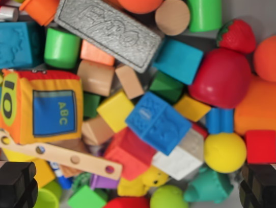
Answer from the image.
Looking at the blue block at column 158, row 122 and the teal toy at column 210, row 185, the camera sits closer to the blue block.
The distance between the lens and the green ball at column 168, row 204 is 0.395 m.
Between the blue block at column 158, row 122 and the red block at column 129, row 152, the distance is 0.068 m.
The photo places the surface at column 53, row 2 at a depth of 0.320 m.
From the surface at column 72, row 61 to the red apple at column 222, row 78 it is 0.193 m.
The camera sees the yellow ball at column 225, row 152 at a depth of 0.355 m.
